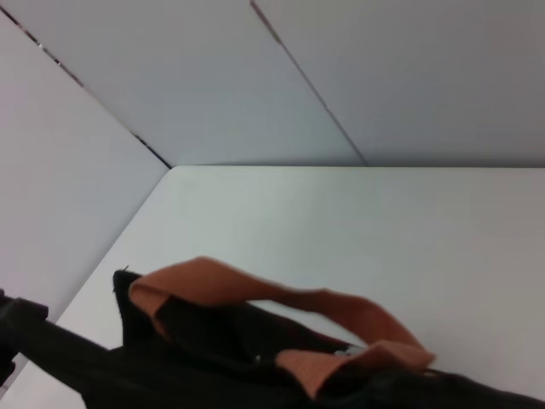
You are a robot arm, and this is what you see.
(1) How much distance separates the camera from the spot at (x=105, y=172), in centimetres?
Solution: Roughly 79.3 centimetres
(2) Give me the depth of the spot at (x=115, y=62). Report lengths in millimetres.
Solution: Roughly 646 millimetres
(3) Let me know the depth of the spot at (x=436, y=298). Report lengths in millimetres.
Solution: Roughly 406 millimetres
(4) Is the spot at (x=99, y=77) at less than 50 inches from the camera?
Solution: Yes
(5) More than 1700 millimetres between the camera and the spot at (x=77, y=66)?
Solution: No
